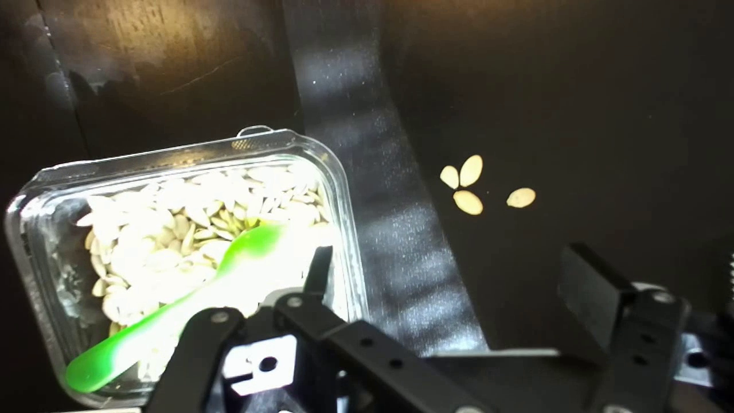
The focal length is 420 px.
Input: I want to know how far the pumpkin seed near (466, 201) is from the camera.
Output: 11.5 in
